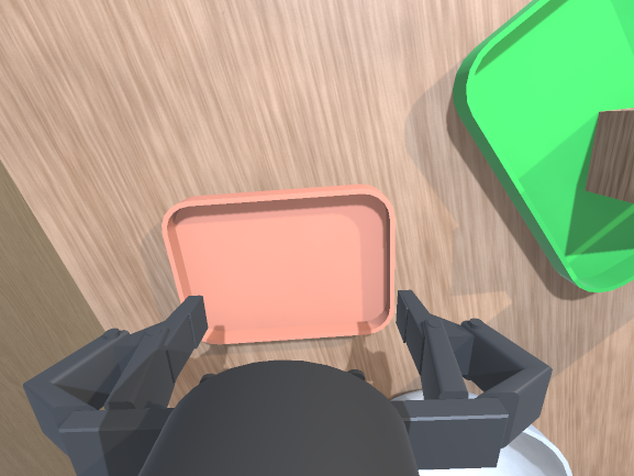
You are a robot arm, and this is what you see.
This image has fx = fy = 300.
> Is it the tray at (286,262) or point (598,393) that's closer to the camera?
tray at (286,262)
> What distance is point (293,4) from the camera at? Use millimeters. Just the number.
150
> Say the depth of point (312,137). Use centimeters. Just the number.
17.3
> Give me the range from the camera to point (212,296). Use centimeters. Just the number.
20.9
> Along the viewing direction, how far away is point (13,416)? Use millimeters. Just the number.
1533
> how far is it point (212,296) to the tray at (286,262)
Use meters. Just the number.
0.056
